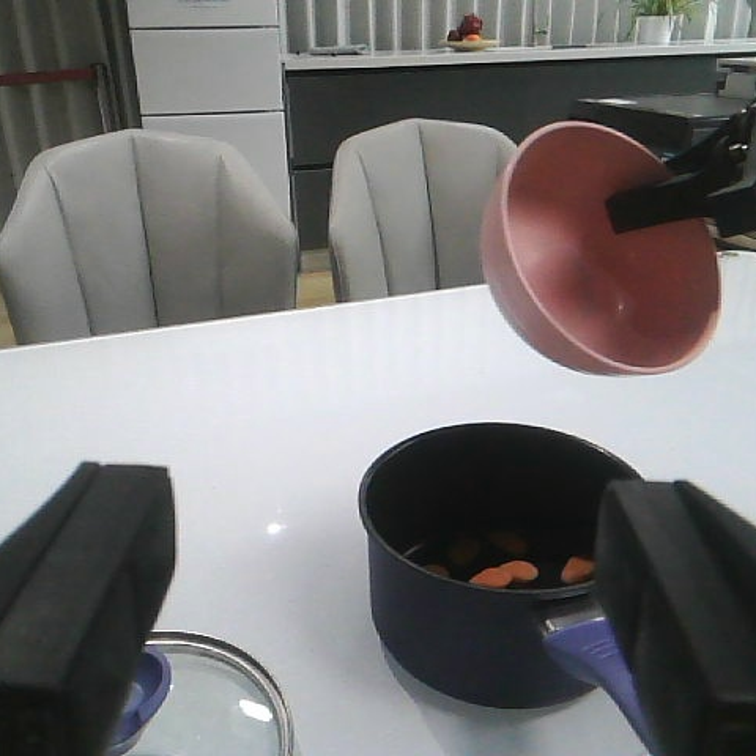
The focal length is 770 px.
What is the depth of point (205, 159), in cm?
137.3
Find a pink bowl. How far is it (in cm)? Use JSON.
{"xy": [604, 300], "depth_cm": 42.5}
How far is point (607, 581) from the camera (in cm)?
10.5
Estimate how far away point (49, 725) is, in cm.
7.2
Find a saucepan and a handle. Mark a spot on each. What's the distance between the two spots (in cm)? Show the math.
Saucepan: at (471, 500), depth ≈ 53.7 cm
Handle: at (583, 646), depth ≈ 34.3 cm
Difference in the image plane ≈ 3.8 cm
Depth difference = 53.7 − 34.3 = 19.4 cm
Total distance = √(difference in the image plane² + depth difference²) = √(3.8² + 19.4²) = 19.8 cm
